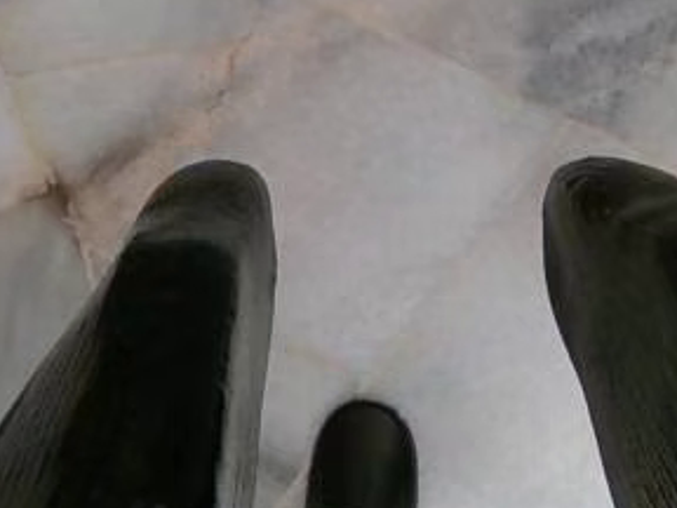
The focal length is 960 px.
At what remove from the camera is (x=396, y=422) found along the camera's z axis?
668 millimetres

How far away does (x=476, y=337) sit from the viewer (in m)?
0.673

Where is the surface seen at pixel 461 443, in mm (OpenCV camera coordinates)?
(82, 125, 667)

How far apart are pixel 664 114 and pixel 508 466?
0.266 m

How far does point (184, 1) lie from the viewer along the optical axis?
71.4 centimetres

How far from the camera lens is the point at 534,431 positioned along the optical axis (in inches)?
26.13

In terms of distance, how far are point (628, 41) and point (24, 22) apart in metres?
0.458

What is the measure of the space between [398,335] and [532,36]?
0.237 m

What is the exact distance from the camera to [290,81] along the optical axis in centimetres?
70.2

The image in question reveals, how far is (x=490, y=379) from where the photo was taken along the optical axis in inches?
26.36

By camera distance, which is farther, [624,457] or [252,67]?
[252,67]

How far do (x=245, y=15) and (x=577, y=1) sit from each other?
246 mm

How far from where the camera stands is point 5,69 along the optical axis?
2.364ft

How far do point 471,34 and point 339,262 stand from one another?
193 mm

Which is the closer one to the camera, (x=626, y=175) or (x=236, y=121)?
(x=626, y=175)

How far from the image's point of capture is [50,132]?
2.333 ft

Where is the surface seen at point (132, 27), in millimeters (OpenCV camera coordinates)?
(-158, -174, 715)

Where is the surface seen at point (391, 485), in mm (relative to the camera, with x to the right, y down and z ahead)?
(33, 146, 633)

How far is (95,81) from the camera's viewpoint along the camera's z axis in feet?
2.339

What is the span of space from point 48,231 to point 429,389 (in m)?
0.298
